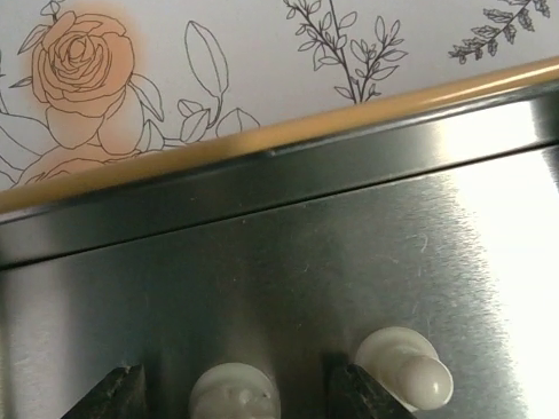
what depth is the surface at (68,418) at
Give it in metres. No need to be exact. -> 0.07 meters
Tell me how far into the scene the surface at (532,36) sits, measured from the camera. Give it in metres. No need to be exact. -> 0.12 meters
Estimate how far from the lens the surface at (18,331) is. Give it in metres. No need to be exact. -> 0.10 meters
Roughly how far is the surface at (213,380) from the surface at (110,20) in the actual scene? Give it in metres. No need to be exact. -> 0.09 meters
Estimate depth: the surface at (36,33). Give it in metres. No need to be exact. -> 0.12 meters
Give me the range from the camera to the surface at (213,380). Give it in metres. No need to be exact. -> 0.10 meters
What depth does the camera see the surface at (538,295) at? Give it in metres. No need to be exact. -> 0.10 meters
Report the depth value at the surface at (110,20). Give it in metres. No need to be exact. -> 0.12 meters
